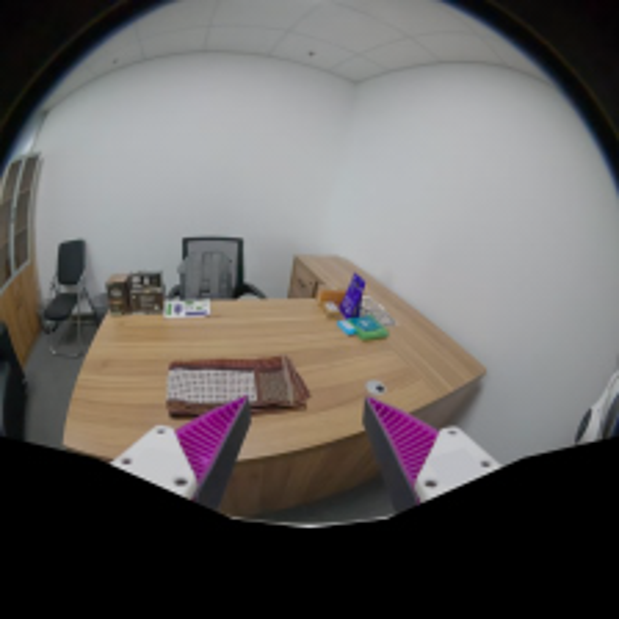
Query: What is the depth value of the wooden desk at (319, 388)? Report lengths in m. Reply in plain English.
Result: By my estimate, the wooden desk at (319, 388) is 0.67 metres from the camera.
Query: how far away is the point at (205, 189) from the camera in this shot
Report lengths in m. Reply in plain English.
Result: The camera's distance to the point at (205, 189) comes out to 1.63 metres.
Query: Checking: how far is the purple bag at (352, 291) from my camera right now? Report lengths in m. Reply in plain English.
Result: The distance from the camera to the purple bag at (352, 291) is 1.06 metres.
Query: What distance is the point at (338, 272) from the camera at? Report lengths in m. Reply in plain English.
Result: The photo places the point at (338, 272) at a depth of 1.67 metres.
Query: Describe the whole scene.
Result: A curved wooden desk stands in a plain office with white walls, with a folded red-brown and white checked cloth near its front edge. Some boxes sit at the back left of the desk, and a purple package and some blue and green items are on the right. Dark chairs are behind and to the left of the desk, and two gripper fingers with purple ridges reach in from the bottom.
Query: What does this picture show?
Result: It shows an office with a wooden desk holding a folded patterned cloth and some other items, seen from behind a gripper with two purple-ridged fingers.
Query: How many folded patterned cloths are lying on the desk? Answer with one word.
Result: One
